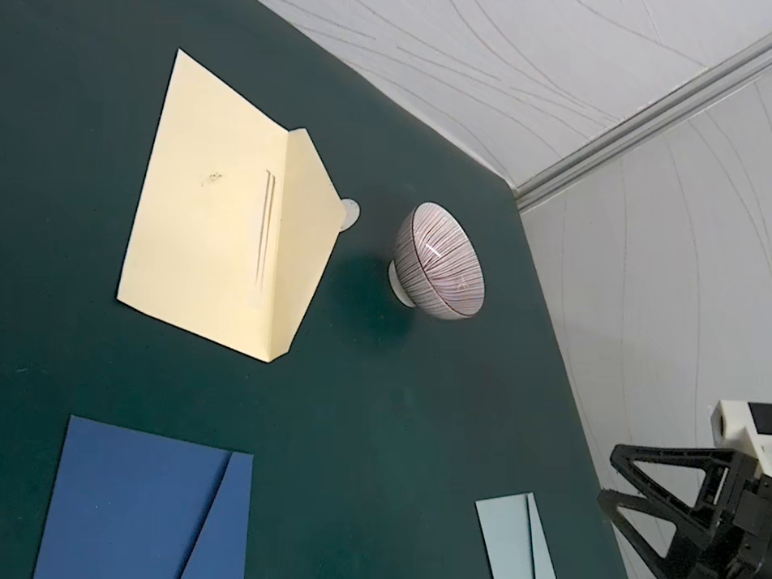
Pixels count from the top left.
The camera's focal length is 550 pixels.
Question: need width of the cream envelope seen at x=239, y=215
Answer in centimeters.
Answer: approximately 13.4 centimeters

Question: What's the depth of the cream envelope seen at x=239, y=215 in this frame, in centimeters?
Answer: approximately 41.4 centimeters

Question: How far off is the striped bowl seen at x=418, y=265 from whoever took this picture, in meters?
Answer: approximately 0.476 meters

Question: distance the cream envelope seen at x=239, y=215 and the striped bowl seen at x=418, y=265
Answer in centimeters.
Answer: approximately 15.6 centimeters

